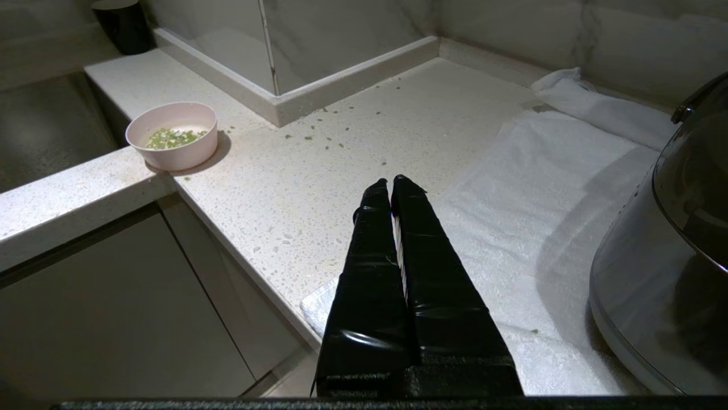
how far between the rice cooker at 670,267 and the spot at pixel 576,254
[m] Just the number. 0.186
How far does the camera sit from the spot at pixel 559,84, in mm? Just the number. 573
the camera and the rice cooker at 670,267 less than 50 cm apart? Yes.
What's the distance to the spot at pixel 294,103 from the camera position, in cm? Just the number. 58.6
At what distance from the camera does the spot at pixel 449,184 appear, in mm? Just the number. 481
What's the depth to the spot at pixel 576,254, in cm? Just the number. 38.6
